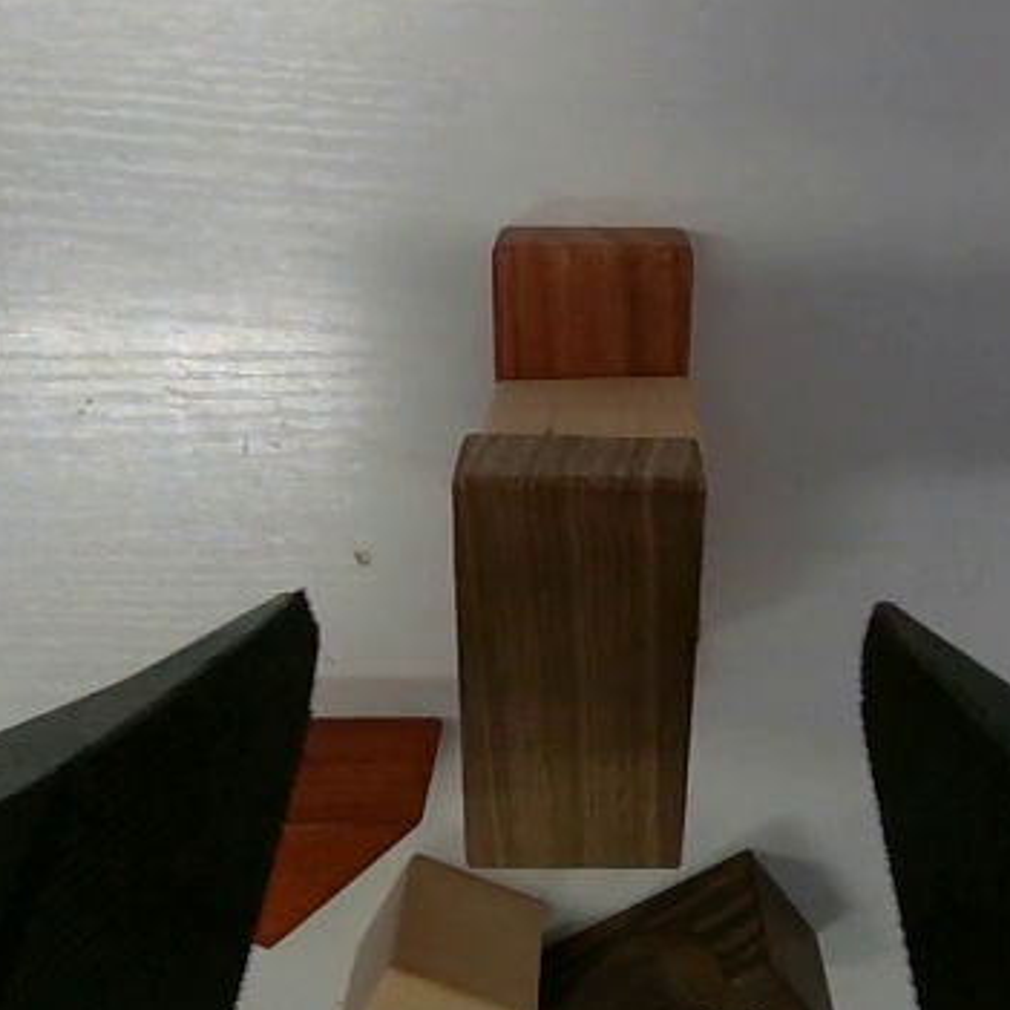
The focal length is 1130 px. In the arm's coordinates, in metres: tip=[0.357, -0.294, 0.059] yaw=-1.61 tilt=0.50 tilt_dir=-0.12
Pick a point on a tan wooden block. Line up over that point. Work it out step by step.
Tan wooden block: pixel (441, 1002)
Going straight down, the gripper lands at: (581, 612)
Offset right in the image: about -0.026 m
Offset up in the image: about -0.093 m
Image right, in the arm's axes = (cos(yaw), sin(yaw)) = (cos(-1.61), sin(-1.61)) = (-0.039, -0.999)
Image up, in the arm's axes = (-sin(yaw), cos(yaw)) = (0.999, -0.039)
Move = offset right * image right + offset up * image up = -0.026 * (-0.039, -0.999) + (-0.093) * (0.999, -0.039) = (-0.092, 0.030) m
Target = tip + move = (0.357, -0.294) + (-0.092, 0.030) = (0.265, -0.264) m
Length of the move = sqrt((-0.092)^2 + 0.030^2) = 0.097 m
Already lined up (within 0.02 m)? 0.097 >= 0.02, so no
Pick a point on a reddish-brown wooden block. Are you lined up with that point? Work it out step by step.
Reddish-brown wooden block: pixel (594, 300)
Going straight down, the gripper lands at: (581, 612)
Offset right in the image: about 0.003 m
Offset up in the image: about 0.034 m
Image right, in the arm's axes = (cos(yaw), sin(yaw)) = (cos(-1.61), sin(-1.61)) = (-0.039, -0.999)
Image up, in the arm's axes = (-sin(yaw), cos(yaw)) = (0.999, -0.039)
Move = offset right * image right + offset up * image up = 0.003 * (-0.039, -0.999) + 0.034 * (0.999, -0.039) = (0.034, -0.004) m
Target = tip + move = (0.357, -0.294) + (0.034, -0.004) = (0.391, -0.298) m
Length of the move = sqrt(0.034^2 + (-0.004)^2) = 0.034 m
Lined up (within 0.02 m)? 0.034 >= 0.02, so no
